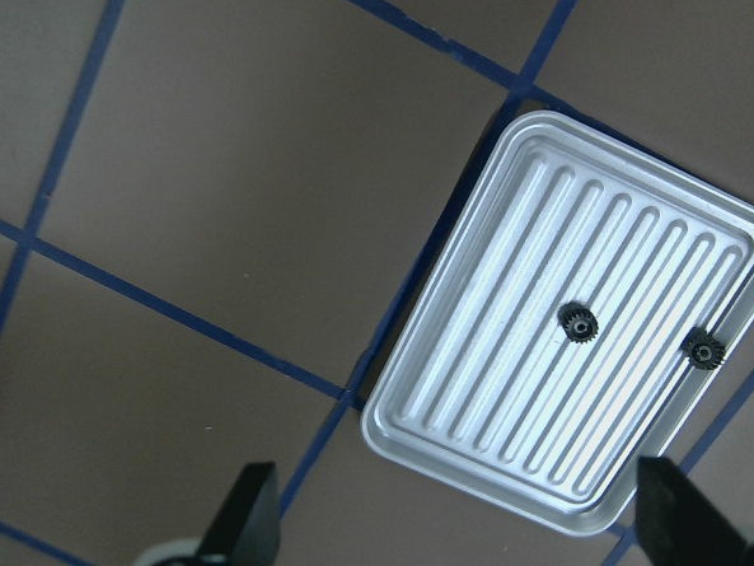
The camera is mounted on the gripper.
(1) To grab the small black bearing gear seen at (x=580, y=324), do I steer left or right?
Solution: right
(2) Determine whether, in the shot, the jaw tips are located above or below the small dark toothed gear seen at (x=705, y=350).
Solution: below
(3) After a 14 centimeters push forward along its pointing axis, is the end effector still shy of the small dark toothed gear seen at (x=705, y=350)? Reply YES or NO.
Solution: YES
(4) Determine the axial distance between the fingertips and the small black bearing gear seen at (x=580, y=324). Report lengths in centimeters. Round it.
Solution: 23 centimeters
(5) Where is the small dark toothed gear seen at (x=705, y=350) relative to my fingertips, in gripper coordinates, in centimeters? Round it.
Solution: right: 18 centimeters, down: 3 centimeters, forward: 23 centimeters
